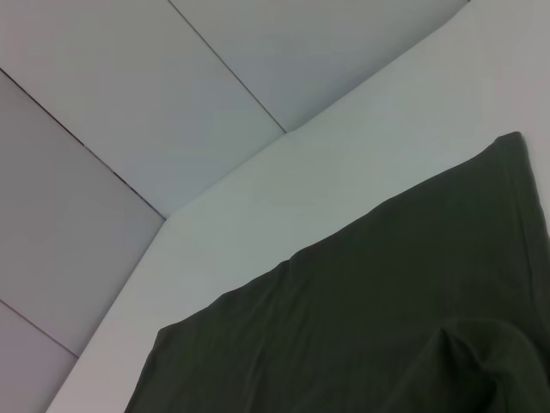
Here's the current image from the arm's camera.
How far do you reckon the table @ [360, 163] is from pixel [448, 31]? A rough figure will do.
29 centimetres
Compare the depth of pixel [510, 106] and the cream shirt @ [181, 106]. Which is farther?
not visible
